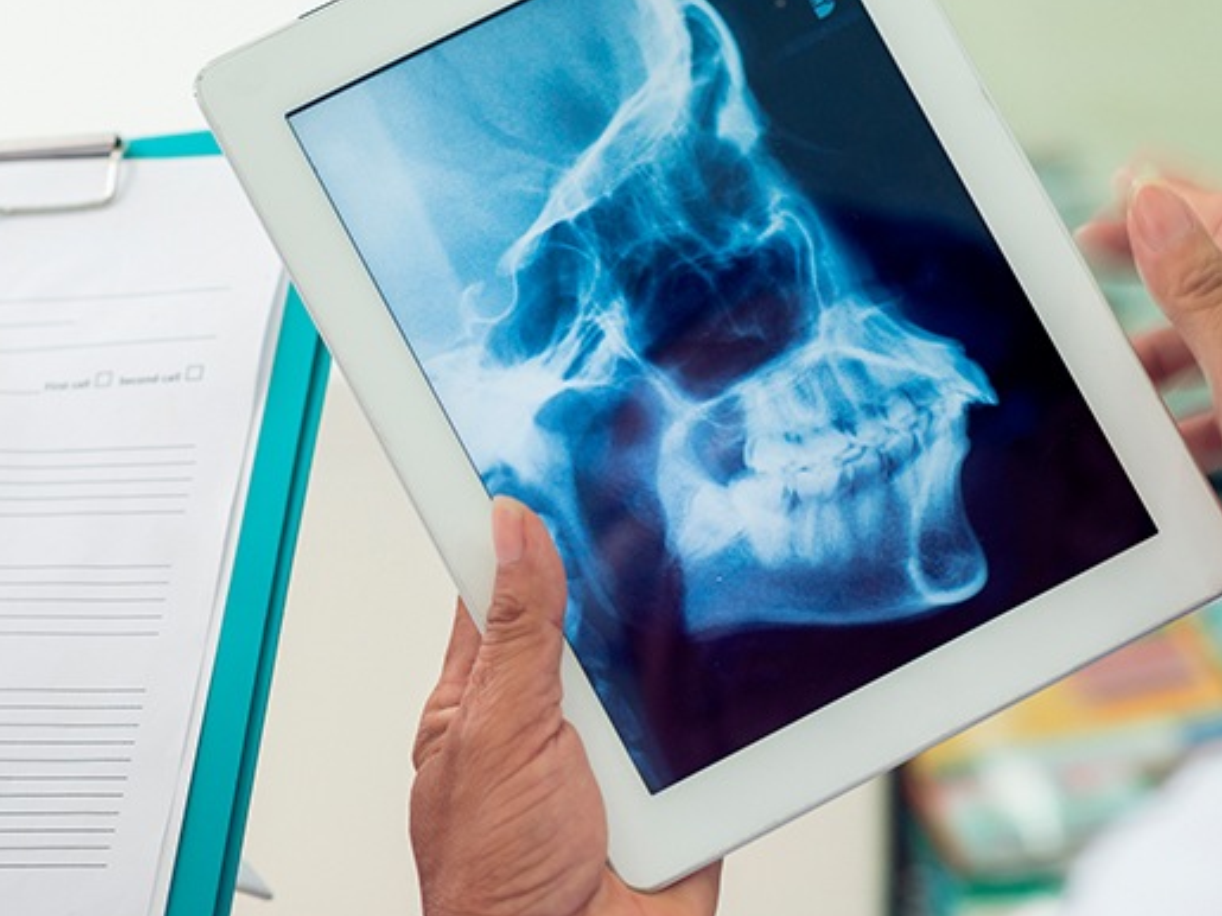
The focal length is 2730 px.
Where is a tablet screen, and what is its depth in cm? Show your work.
Location: (724, 331)
Edge pixels: (518, 3), (924, 651)
Size in the image = sqrt((924 - 518)**2 + (651 - 3)**2) = 765 px
Real size ~ 21.1 cm
Distance = focal length * real size / size in the image = 2730 * 21.1 / 765 = 75.3 cm
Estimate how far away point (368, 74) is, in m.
0.747
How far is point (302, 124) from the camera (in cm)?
74.5
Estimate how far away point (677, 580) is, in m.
0.744
